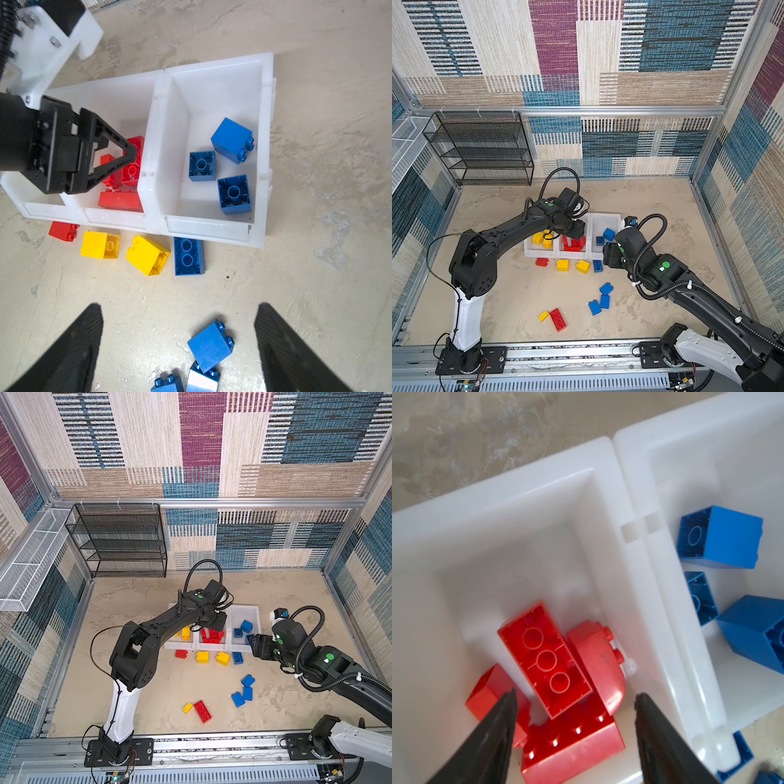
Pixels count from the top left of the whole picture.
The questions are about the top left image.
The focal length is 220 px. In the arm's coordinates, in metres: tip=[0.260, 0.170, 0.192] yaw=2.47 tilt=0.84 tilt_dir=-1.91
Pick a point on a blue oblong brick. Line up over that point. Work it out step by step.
Blue oblong brick: pixel (186, 256)
Spot straight below the gripper: (233, 290)
Error right in the image: about -0.051 m
Error up in the image: about 0.036 m
Image right, in the arm's axes = (cos(yaw), sin(yaw)) = (cos(2.47), sin(2.47)) = (-0.783, 0.622)
Image up, in the arm's axes = (-sin(yaw), cos(yaw)) = (-0.622, -0.783)
Move = error right * image right + error up * image up = -0.051 * (-0.783, 0.622) + 0.036 * (-0.622, -0.783) = (0.018, -0.060) m
Target = tip + move = (0.260, 0.170) + (0.018, -0.060) = (0.278, 0.110) m
Distance to move = sqrt(0.018^2 + (-0.060)^2) = 0.063 m
Lined up to begin with (within 0.02 m)? 0.063 >= 0.02, so no
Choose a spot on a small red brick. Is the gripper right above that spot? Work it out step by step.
Small red brick: pixel (63, 231)
Spot straight below the gripper: (233, 290)
Error right in the image: about -0.252 m
Error up in the image: about 0.074 m
Image right, in the arm's axes = (cos(yaw), sin(yaw)) = (cos(2.47), sin(2.47)) = (-0.783, 0.622)
Image up, in the arm's axes = (-sin(yaw), cos(yaw)) = (-0.622, -0.783)
Move = error right * image right + error up * image up = -0.252 * (-0.783, 0.622) + 0.074 * (-0.622, -0.783) = (0.151, -0.215) m
Target = tip + move = (0.260, 0.170) + (0.151, -0.215) = (0.411, -0.045) m
Distance to move = sqrt(0.151^2 + (-0.215)^2) = 0.263 m
Lined up (within 0.02 m)? 0.263 >= 0.02, so no
